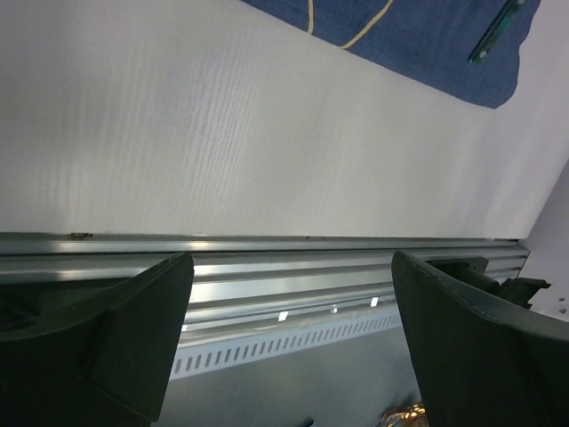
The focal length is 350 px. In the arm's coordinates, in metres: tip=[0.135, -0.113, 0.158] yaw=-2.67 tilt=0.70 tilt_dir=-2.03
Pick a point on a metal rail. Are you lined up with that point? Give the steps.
Metal rail: pixel (267, 267)
Spot straight below the gripper: (181, 165)
Offset right in the image ≈ 0.068 m
Offset up in the image ≈ -0.121 m
Image right, in the arm's axes = (cos(yaw), sin(yaw)) = (cos(-2.67), sin(-2.67)) = (-0.891, -0.454)
Image up, in the arm's axes = (-sin(yaw), cos(yaw)) = (0.454, -0.891)
Move = offset right · image right + offset up · image up = 0.068 · (-0.891, -0.454) + (-0.121) · (0.454, -0.891) = (-0.116, 0.077) m
New position = tip + move = (0.135, -0.113) + (-0.116, 0.077) = (0.019, -0.036) m
Distance to move = √((-0.116)² + 0.077²) = 0.139 m
Lined up (within 0.02 m)? 0.139 ≥ 0.02, so no
